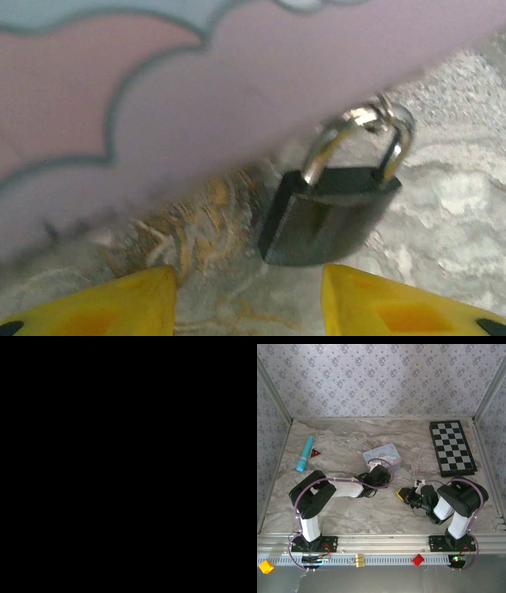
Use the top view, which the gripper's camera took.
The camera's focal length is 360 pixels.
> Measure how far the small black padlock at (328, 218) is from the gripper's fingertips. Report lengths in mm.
28 mm.
